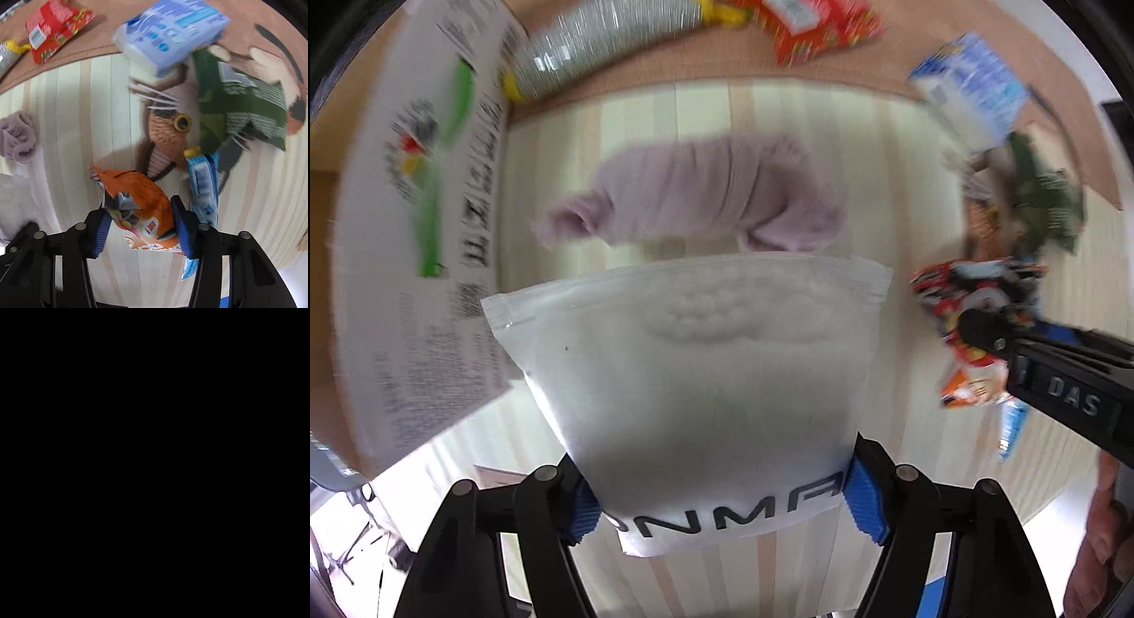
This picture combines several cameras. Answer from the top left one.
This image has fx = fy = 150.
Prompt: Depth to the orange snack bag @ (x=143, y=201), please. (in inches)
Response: 3.9

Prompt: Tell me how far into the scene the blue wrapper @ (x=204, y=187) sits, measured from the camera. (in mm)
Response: 114

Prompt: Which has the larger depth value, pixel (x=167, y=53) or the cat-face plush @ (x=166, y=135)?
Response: cat-face plush @ (x=166, y=135)

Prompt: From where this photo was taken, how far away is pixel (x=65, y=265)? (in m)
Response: 0.041

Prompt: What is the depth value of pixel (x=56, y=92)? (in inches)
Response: 4.7

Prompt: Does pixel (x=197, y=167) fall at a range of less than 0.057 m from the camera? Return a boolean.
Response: false

